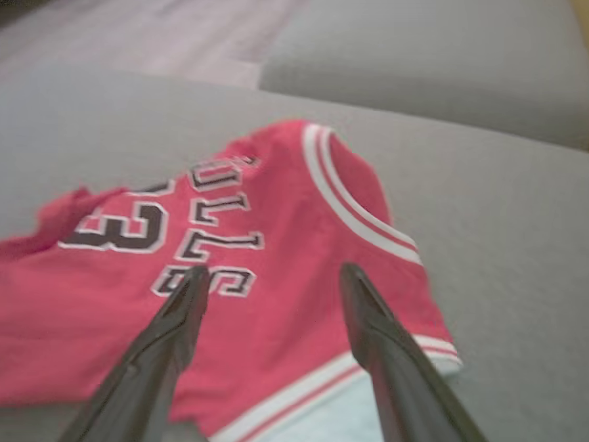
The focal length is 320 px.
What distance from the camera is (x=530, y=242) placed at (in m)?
0.274

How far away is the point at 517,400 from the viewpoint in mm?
200

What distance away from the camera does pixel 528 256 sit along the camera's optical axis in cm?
26.6

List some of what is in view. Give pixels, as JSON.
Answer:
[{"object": "garment", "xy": [215, 274]}]

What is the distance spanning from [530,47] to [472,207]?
447 mm

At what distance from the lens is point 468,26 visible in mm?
599

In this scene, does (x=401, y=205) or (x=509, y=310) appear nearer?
(x=509, y=310)

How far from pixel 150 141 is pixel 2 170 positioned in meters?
0.170

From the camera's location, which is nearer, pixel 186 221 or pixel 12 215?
pixel 186 221

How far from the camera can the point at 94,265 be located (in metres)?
0.223

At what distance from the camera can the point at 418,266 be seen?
9.00 inches

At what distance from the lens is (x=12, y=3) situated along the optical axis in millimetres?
1897

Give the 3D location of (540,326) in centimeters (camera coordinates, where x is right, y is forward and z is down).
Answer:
(17.1, 22.9, 7.4)

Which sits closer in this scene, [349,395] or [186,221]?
[349,395]

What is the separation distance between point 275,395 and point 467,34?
0.647 metres

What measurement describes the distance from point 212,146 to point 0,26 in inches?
88.33

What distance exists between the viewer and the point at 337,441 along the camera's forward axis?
184mm

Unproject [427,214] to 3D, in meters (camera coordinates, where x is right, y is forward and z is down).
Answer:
(0.114, 0.289, -0.005)
